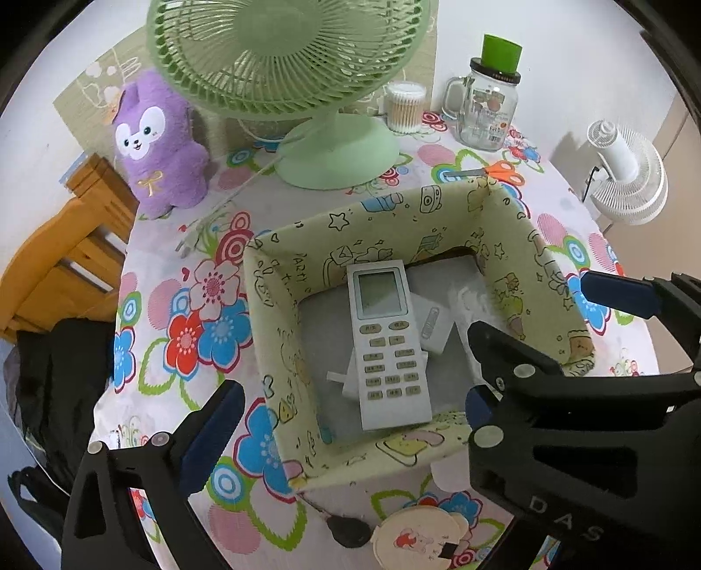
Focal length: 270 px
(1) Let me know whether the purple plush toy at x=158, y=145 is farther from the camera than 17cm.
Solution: yes
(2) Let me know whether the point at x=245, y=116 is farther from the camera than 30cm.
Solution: no
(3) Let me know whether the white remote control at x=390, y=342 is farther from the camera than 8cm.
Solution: yes
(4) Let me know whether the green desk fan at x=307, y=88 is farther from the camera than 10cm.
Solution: yes
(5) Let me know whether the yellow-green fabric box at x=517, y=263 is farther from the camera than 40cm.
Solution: no
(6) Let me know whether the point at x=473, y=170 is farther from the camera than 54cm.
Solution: no
